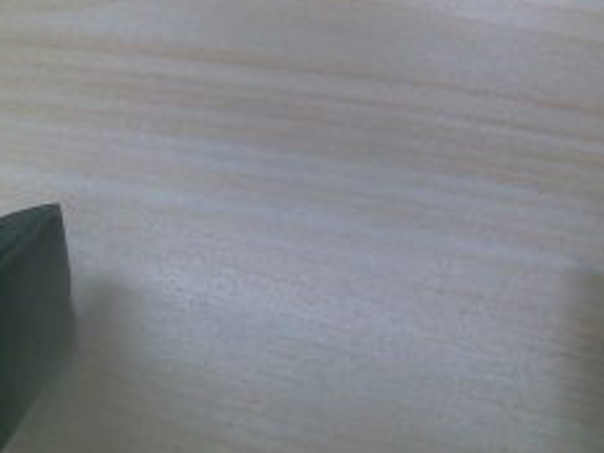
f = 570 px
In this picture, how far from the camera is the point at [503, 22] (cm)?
It's 13.5cm away.
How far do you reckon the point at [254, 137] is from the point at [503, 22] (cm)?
roughly 6.7cm
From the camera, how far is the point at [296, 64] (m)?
It's 0.130m away.
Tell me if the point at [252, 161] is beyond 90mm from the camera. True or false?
True
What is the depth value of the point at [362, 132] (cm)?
About 12.5cm from the camera.
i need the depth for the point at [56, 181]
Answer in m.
It's 0.120m away.
